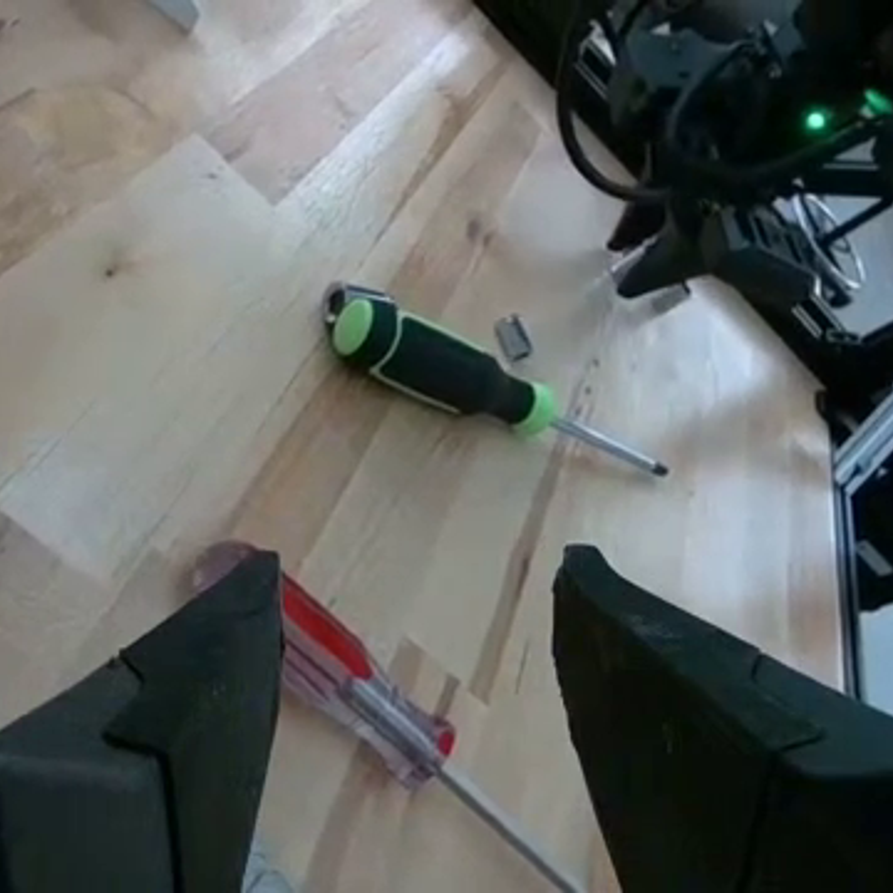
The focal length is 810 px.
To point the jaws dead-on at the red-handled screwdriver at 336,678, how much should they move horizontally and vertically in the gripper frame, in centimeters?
left: 1.5 cm, then down: 8.8 cm
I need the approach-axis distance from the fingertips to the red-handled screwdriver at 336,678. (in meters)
approximately 0.103 m
